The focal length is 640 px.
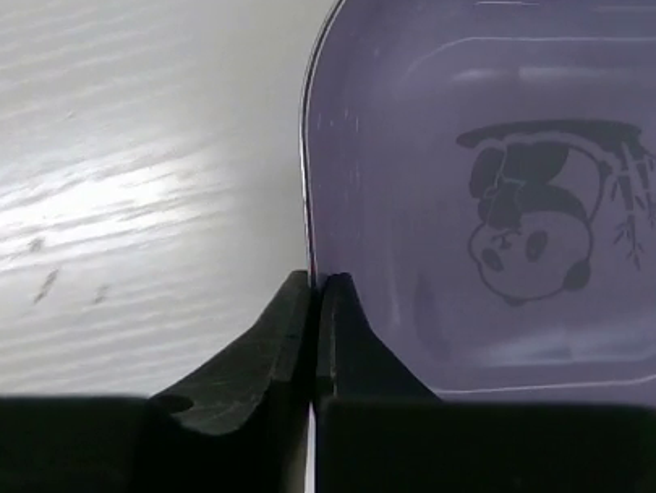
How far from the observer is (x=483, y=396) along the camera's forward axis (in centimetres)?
17.9

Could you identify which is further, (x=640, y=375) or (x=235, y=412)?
(x=640, y=375)

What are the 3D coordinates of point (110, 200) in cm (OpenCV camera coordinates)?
(-5.7, -1.2, 16.9)

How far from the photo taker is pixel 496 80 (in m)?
0.161

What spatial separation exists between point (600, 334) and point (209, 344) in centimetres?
10.8

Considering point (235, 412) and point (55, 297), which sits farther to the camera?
point (55, 297)

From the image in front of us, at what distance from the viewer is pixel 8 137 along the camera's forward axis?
0.165m

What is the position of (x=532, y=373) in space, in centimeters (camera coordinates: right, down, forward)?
(5.7, 3.5, 17.8)

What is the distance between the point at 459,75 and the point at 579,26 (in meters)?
0.034

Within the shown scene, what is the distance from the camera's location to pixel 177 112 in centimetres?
16.4

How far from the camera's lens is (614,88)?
0.161m

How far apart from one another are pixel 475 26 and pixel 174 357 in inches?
4.71

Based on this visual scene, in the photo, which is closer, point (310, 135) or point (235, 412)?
point (235, 412)

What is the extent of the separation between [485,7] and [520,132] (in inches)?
1.31

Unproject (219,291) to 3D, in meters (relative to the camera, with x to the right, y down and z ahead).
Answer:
(-0.029, 0.012, 0.175)

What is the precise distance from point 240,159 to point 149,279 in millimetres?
41

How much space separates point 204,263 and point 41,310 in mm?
46

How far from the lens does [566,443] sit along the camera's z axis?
1.27 inches

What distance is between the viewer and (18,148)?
6.51 inches

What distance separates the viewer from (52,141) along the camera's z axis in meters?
0.165

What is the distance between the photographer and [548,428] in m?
0.033
